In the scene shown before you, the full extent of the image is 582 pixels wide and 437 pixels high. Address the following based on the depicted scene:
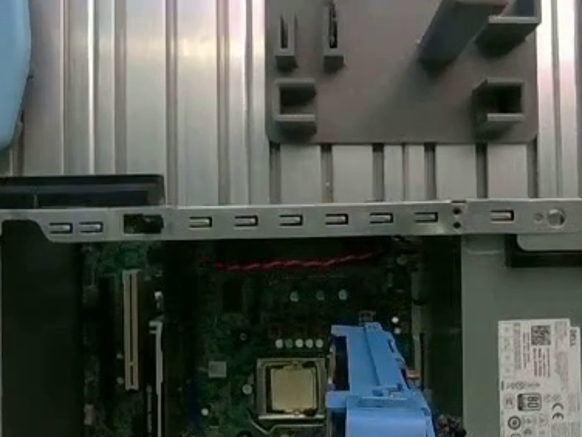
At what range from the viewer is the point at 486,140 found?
1.496 feet

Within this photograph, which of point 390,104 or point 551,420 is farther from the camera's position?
point 390,104

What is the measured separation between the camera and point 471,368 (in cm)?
30.7

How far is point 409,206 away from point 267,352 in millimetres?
204

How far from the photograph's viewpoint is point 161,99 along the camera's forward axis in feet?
1.566

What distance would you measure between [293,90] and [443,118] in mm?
117

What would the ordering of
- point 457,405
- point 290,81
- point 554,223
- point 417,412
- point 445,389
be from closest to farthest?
point 417,412
point 554,223
point 457,405
point 445,389
point 290,81

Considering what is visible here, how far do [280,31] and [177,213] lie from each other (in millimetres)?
202

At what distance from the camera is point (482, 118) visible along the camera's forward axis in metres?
0.432

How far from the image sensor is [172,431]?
1.317ft

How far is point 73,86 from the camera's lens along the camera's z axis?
1.586ft

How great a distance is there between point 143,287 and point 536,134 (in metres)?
0.317

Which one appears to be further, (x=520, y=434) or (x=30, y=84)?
(x=30, y=84)

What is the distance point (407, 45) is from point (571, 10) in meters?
0.134

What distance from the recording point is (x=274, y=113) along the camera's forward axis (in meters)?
0.428

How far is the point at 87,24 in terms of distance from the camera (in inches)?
19.03

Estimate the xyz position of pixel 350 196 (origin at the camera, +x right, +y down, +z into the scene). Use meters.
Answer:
(0.046, -0.017, 0.464)

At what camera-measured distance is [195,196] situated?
474mm

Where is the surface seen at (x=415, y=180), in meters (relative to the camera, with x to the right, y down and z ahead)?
(0.095, -0.029, 0.462)

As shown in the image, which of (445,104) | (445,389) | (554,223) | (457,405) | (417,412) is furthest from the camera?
(445,104)

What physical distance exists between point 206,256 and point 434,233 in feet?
0.692

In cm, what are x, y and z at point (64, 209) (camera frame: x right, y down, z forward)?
(-11.0, -0.4, 30.6)

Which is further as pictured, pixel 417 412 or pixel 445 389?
pixel 445 389
